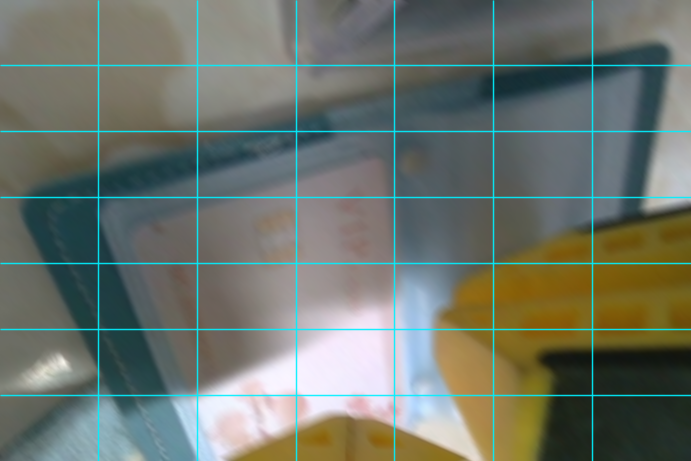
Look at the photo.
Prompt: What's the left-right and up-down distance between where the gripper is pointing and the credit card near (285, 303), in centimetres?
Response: Left 1.4cm; up 2.1cm.

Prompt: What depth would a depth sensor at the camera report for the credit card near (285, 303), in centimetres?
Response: 10.2cm.

